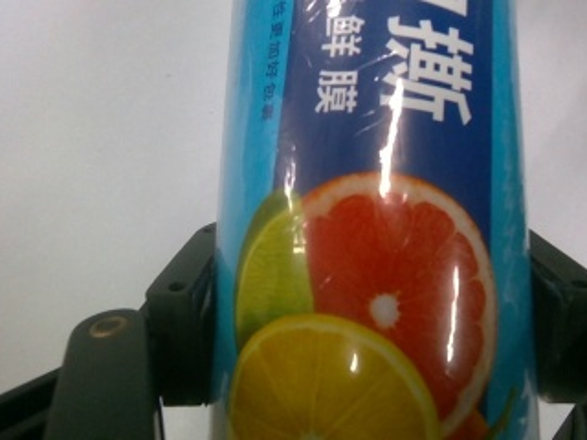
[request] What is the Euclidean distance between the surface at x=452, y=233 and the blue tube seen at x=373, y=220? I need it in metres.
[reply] 0.013 metres
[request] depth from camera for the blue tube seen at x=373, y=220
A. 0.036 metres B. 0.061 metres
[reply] B
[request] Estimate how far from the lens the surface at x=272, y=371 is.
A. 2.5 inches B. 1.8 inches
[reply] A
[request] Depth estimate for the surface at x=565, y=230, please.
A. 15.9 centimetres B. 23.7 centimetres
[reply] B
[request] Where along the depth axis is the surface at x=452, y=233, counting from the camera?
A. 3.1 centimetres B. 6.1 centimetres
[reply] B
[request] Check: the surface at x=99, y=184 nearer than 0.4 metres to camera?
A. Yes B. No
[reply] A
